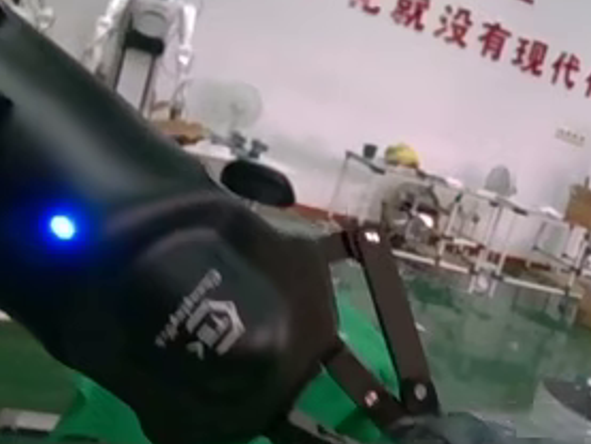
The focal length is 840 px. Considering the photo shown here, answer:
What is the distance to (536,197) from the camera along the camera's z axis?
6309 millimetres

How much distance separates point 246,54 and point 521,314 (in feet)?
8.290

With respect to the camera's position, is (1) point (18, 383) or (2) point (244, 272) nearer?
(2) point (244, 272)

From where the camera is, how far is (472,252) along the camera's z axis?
5.736 m

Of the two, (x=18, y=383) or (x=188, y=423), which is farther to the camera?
(x=18, y=383)

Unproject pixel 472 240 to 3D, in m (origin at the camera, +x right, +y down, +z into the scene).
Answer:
(1.245, 0.126, 5.807)

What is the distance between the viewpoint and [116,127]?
0.813 ft

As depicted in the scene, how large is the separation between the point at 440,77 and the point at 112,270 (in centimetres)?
600.6

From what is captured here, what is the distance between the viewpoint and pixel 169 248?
0.240 metres

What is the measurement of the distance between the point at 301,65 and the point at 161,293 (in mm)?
5773

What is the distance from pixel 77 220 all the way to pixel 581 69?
6449 mm

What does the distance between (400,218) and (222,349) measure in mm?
5598

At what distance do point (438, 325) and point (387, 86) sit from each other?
7.000ft

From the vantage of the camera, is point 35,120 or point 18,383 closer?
point 35,120

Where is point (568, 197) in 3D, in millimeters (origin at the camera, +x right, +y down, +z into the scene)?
(2131, -200, 6342)

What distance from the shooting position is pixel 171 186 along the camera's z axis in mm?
248

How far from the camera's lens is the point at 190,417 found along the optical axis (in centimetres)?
25.0

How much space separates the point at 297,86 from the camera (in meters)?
5.920

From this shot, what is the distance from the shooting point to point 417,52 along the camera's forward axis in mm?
5991

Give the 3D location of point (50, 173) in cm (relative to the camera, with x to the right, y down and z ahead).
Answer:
(-6.3, -1.2, 23.4)

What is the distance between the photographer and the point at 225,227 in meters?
0.249
